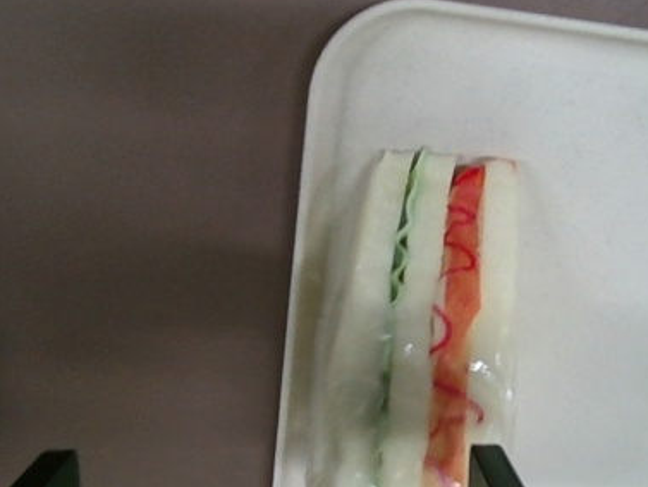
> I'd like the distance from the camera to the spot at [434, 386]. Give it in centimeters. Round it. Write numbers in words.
Twenty centimetres.
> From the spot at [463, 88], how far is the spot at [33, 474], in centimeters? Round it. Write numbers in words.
Seventeen centimetres.
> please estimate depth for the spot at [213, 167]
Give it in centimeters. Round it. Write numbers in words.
Twenty-five centimetres.
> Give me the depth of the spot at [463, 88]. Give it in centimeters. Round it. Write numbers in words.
Twenty-two centimetres.
